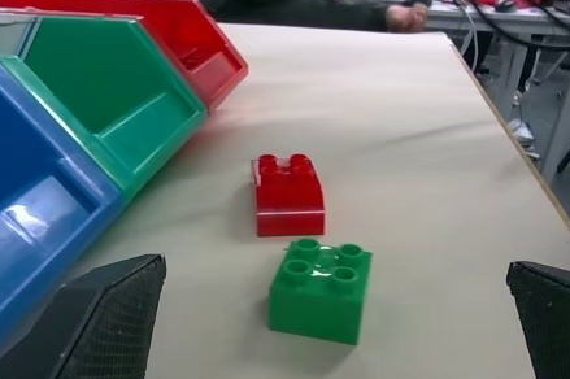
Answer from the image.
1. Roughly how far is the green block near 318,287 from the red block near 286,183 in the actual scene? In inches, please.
3.4
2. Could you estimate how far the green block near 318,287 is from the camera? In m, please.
0.175
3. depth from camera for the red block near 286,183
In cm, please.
25.0
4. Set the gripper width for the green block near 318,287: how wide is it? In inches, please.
1.2
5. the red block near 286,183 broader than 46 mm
no
